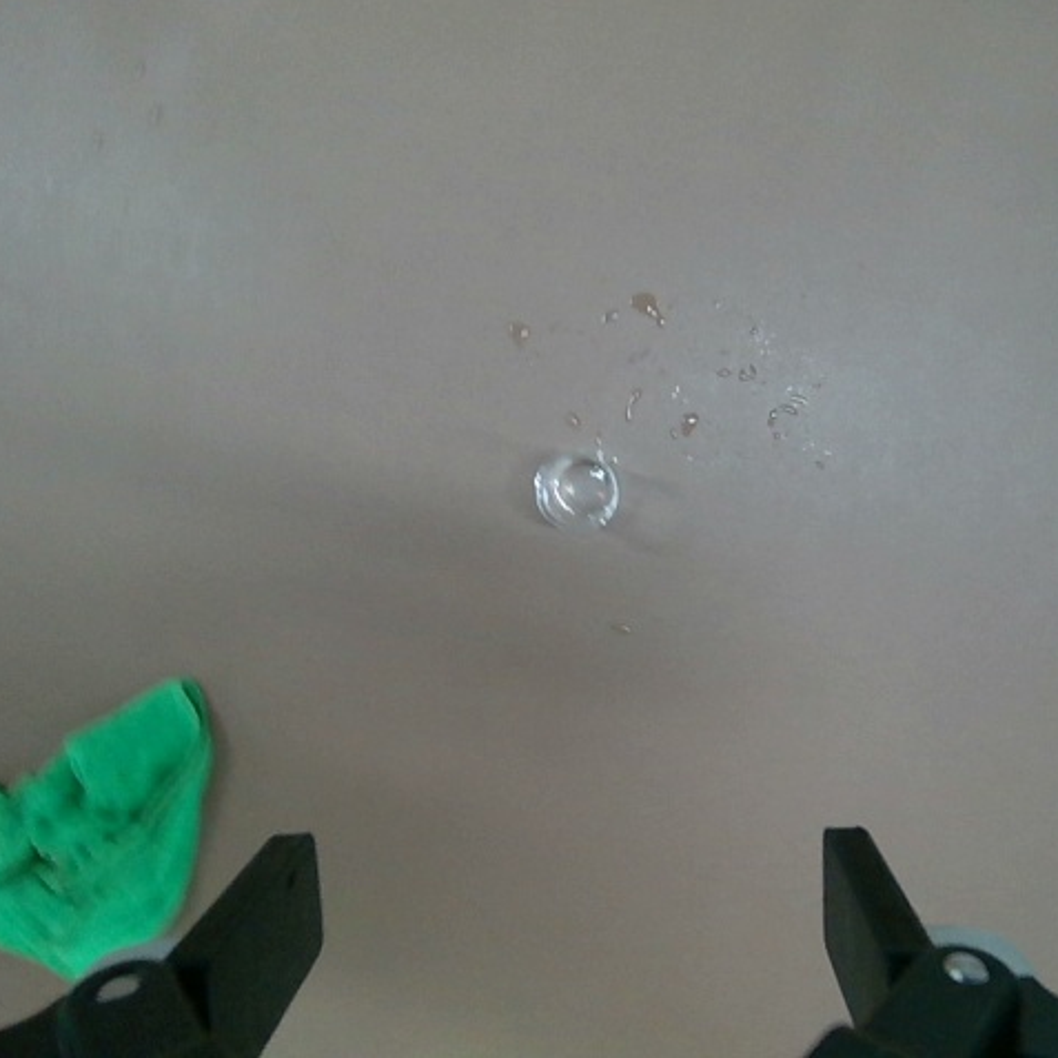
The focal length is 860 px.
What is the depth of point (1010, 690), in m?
0.581
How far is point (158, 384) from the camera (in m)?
0.595
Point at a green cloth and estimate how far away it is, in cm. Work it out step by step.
Location: (72, 863)
Opposite edges: (49, 763), (135, 943)
Size in the image = √((135 − 49)² + (943 − 763)²) = 199 px
Real size ≈ 14.5 cm
Distance = focal length × real size ÷ size in the image = 860 × 14.5 ÷ 199 = 62.7 cm
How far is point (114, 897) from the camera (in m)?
0.596
